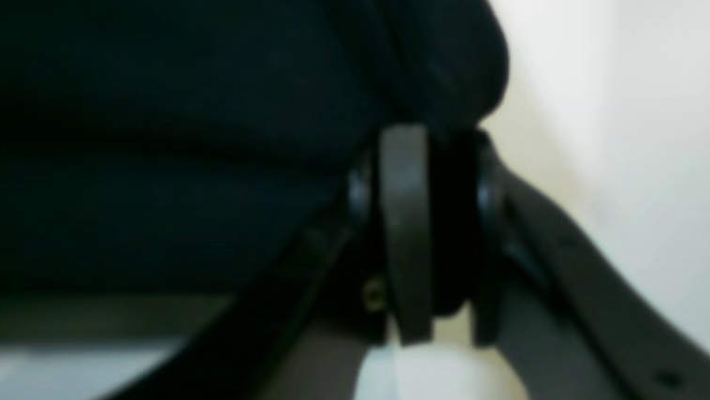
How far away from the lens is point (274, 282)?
3.05 inches

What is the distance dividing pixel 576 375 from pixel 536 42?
119mm

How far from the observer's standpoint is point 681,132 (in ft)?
0.510

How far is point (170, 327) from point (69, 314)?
0.076 feet

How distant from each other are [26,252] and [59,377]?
3.2 centimetres

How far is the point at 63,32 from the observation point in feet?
0.456

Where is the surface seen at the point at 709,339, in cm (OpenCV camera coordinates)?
(11.9, 4.7, 15.4)

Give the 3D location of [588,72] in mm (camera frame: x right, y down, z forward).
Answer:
(74, -41, 154)

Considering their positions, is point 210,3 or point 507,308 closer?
point 507,308

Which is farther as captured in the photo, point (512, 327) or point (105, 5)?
point (105, 5)

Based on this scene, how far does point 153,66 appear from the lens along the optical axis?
139mm

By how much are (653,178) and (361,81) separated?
0.100 metres

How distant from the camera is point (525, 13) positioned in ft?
0.500

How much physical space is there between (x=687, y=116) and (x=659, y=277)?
0.180ft

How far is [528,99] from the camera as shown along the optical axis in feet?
0.499

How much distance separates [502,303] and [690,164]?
0.112m

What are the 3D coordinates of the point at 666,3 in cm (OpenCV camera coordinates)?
(10.3, -6.6, 15.6)

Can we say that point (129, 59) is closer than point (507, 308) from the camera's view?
No

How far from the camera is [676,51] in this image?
156 mm

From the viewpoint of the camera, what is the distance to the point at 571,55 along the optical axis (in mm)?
153

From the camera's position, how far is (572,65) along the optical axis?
0.503 feet
